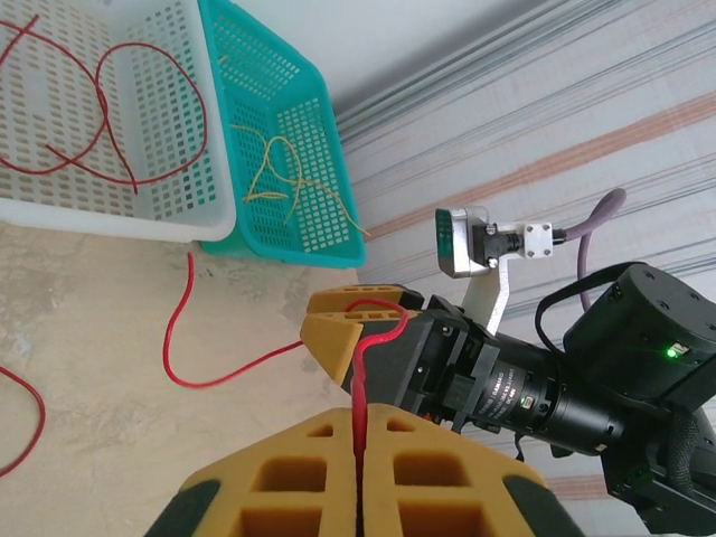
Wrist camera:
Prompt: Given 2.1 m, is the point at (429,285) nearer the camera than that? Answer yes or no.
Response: Yes

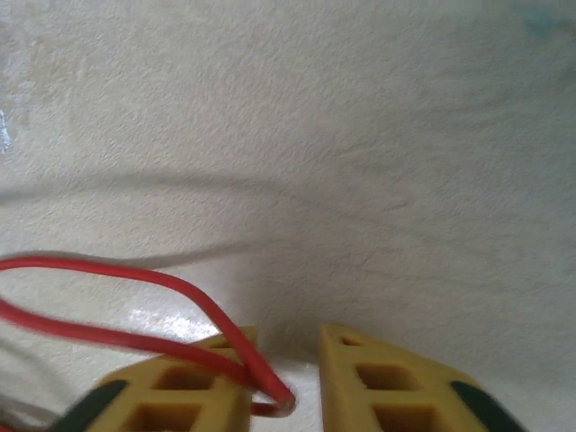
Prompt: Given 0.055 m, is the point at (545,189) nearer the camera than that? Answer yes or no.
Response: No

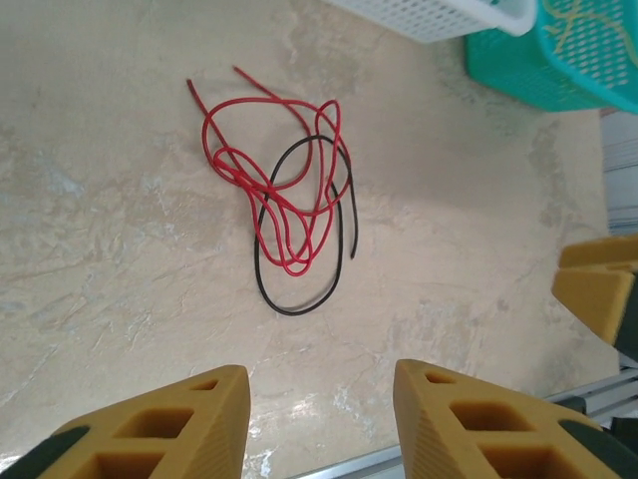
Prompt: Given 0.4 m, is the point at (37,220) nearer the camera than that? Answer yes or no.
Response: Yes

